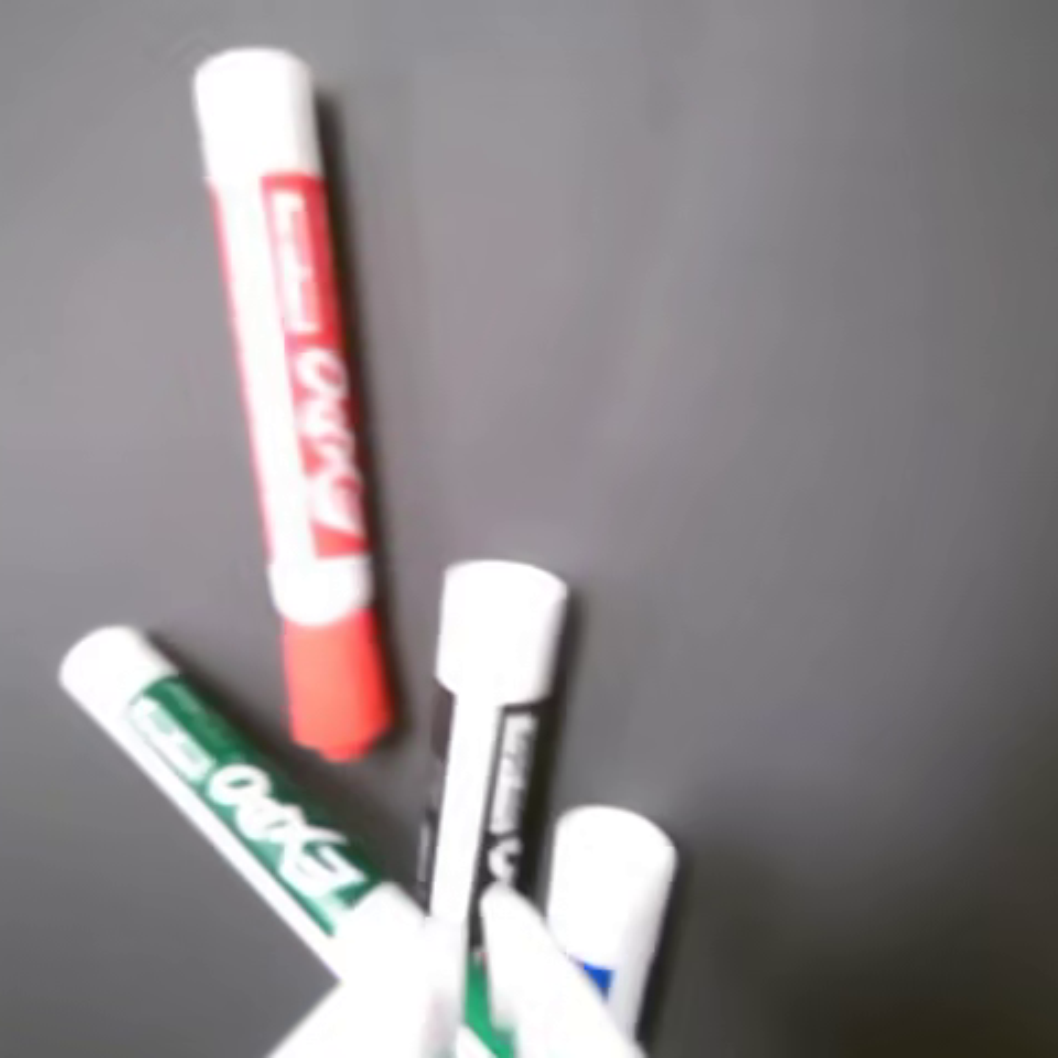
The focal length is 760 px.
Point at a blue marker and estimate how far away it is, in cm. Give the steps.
Location: (609, 902)
Endpoints: (547, 907), (661, 931)
Apparent span = sqrt((661 - 547)**2 + (931 - 907)**2) = 116 px
Actual span ~ 2.0 cm
Depth = focal length * actual span / apparent span = 760 * 2.0 / 116 = 13.1 cm
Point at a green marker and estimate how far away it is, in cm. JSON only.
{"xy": [214, 787], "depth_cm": 15.9}
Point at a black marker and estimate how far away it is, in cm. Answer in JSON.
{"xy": [486, 750], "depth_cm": 13.7}
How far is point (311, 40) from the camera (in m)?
0.142
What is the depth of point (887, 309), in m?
0.111
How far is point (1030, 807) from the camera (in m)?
0.116
